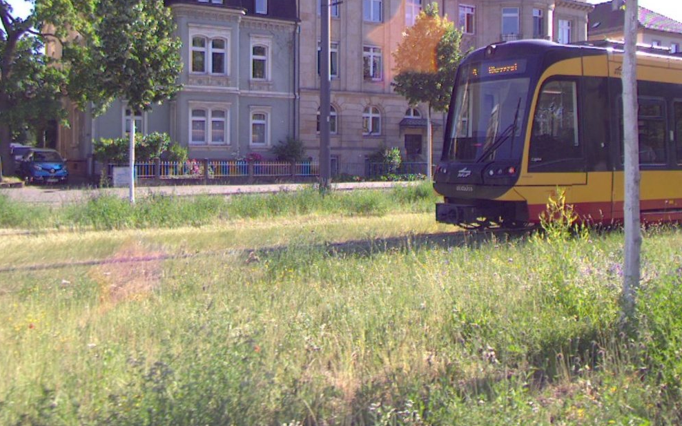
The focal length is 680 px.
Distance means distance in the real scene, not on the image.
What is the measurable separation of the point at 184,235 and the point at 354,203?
6584mm

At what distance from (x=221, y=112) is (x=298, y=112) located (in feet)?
19.0

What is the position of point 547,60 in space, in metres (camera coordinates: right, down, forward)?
(3.45, -2.46, 11.40)

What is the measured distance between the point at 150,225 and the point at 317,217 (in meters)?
3.39

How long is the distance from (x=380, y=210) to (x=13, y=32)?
2308 centimetres

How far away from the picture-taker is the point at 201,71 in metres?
37.0

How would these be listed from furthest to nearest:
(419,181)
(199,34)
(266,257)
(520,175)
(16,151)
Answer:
(199,34)
(16,151)
(419,181)
(520,175)
(266,257)

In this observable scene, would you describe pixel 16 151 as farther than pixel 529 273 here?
Yes

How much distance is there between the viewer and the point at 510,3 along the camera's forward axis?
5050 centimetres

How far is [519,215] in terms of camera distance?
1131 centimetres

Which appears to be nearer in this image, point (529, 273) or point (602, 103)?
point (529, 273)

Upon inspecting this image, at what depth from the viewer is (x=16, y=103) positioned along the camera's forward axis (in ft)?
93.7

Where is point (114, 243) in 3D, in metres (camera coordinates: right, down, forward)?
(-3.34, 0.43, 9.94)

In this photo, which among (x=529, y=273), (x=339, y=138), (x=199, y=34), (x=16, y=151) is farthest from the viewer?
(x=339, y=138)

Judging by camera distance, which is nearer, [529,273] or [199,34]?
[529,273]

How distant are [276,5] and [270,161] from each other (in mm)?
9905

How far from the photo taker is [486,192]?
434 inches

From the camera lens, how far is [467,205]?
12022 mm

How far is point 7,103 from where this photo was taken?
99.1 feet

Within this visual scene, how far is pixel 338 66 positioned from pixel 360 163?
633 cm

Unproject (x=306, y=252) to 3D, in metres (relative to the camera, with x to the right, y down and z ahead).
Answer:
(-0.42, 0.45, 8.26)

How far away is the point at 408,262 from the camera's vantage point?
318 inches

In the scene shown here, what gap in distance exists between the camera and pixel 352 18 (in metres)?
44.0
